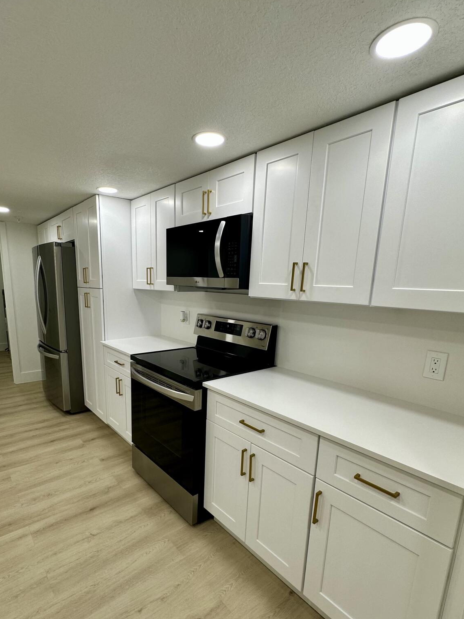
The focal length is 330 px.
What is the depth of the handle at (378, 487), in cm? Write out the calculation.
Edge pixels: (353, 475), (399, 496)
Physical size ≈ 17.5 cm
Apparent size = √((399 - 353)² + (496 - 475)²) = 51 px
Distance from the camera = focal length × physical size / apparent size = 330 × 17.5 / 51 = 113.2 cm
